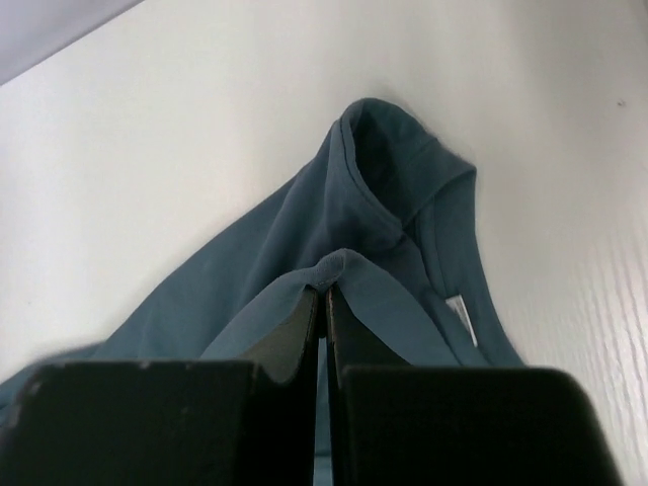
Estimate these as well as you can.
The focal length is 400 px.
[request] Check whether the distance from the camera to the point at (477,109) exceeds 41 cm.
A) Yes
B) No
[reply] B
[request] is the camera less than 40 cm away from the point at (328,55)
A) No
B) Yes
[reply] B
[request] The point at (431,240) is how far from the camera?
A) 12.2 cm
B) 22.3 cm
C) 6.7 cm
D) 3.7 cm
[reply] B
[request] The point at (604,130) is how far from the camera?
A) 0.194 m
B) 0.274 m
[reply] A
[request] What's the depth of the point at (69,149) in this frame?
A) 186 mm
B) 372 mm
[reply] B
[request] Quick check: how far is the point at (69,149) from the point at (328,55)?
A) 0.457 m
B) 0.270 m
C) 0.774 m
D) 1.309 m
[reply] B
